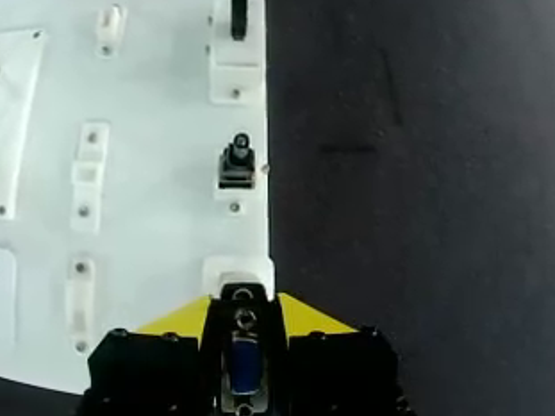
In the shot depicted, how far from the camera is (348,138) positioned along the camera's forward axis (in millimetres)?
217

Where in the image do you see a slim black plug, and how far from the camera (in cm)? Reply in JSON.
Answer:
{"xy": [241, 13], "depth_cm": 16.5}

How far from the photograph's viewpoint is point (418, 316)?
20.8 cm

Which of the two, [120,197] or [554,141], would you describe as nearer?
[120,197]

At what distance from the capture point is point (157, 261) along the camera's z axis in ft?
0.599

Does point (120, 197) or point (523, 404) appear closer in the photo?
point (120, 197)

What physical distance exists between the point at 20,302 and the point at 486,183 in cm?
29.3

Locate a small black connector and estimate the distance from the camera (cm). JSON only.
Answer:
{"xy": [238, 163], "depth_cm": 16.5}

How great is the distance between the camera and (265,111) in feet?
0.659

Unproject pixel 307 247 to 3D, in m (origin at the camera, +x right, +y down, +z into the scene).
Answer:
(0.016, 0.021, 0.203)

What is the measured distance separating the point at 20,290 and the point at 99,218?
0.063 meters

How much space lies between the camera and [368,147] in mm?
218

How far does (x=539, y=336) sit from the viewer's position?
220 millimetres

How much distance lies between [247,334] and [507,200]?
0.215 meters

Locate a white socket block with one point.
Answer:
[238,275]

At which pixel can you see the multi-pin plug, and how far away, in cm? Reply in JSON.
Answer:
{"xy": [241, 368], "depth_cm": 9.7}

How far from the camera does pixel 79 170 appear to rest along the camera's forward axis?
17.8cm

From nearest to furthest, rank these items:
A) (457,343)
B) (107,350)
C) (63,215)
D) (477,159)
(107,350), (63,215), (457,343), (477,159)

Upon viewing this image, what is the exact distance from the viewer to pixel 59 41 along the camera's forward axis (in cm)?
18.9

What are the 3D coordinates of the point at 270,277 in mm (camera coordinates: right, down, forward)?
(-3, 35, 190)

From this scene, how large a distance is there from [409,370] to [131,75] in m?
0.236
